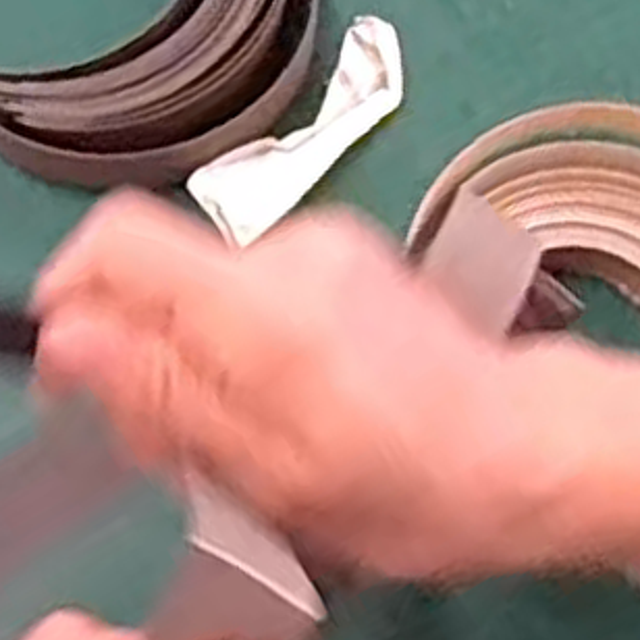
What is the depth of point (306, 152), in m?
0.53
